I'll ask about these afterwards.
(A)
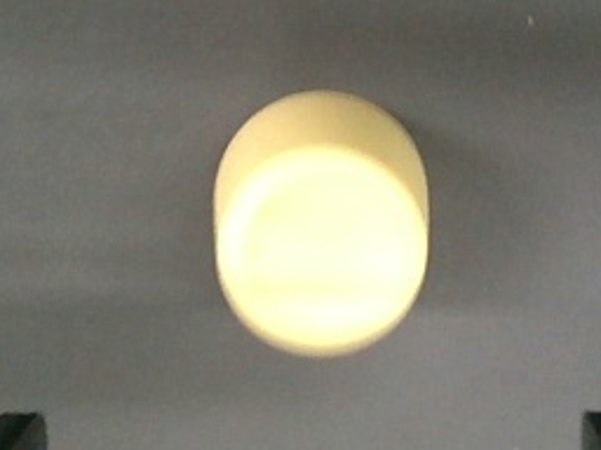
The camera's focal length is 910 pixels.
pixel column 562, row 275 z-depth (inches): 13.2
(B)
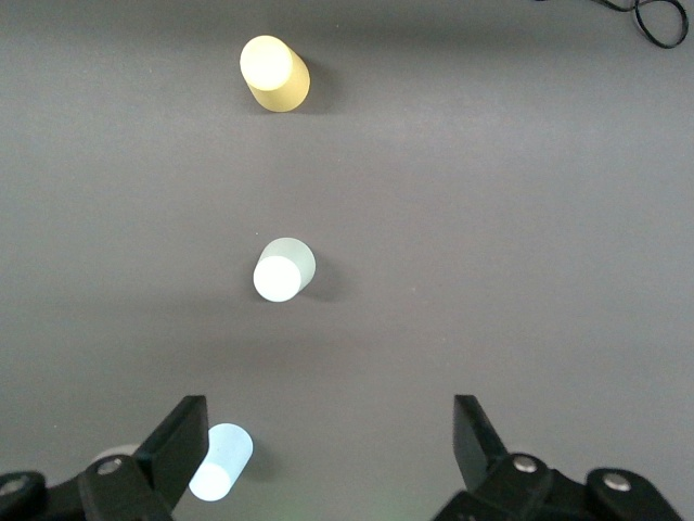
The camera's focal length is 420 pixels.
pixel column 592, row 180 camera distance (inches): 21.8
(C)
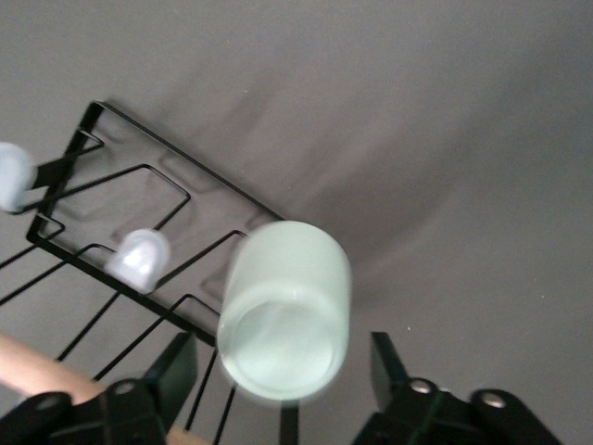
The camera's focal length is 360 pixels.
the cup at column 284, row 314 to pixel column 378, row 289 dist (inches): 7.4
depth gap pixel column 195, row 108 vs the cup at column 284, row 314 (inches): 5.0
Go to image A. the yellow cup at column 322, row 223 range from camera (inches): 9.5
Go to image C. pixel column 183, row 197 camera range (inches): 11.6
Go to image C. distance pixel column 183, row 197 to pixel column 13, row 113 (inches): 5.6
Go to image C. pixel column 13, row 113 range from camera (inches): 10.8
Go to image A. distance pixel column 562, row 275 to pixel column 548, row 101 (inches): 2.6
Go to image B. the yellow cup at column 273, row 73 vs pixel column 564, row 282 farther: pixel column 564, row 282
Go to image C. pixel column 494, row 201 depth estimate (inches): 11.9
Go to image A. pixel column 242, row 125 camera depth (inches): 12.7
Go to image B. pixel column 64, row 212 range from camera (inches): 22.6
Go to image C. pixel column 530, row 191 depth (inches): 11.8
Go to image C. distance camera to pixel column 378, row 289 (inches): 12.6
